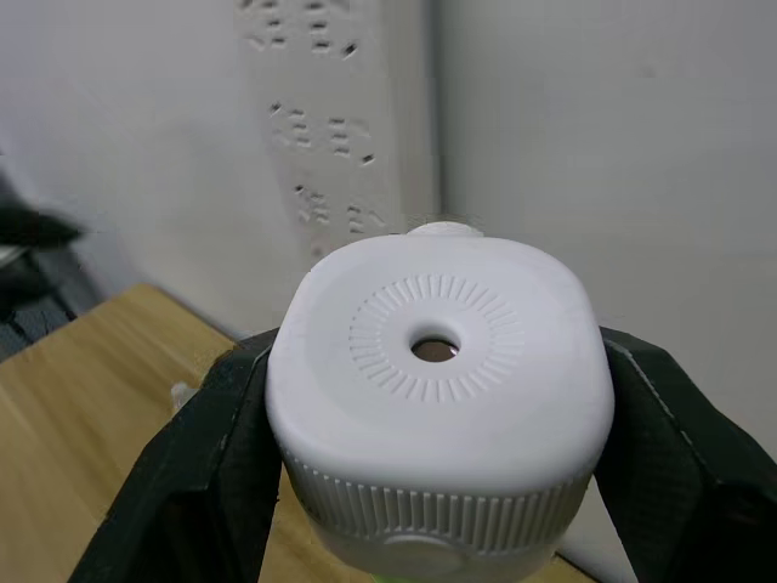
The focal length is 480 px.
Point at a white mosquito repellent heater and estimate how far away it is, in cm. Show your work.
Pixel: (441, 388)
Edges: (272, 352), (597, 456)
Span in the image = sqrt((597 - 272)^2 + (456 - 352)^2) = 341 px
True span: about 5.2 cm
Distance from the camera = focal length * true span / span in the image = 480 * 5.2 / 341 = 7.3 cm
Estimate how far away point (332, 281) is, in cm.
9.2
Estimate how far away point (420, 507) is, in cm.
6.5
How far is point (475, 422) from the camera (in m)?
0.068
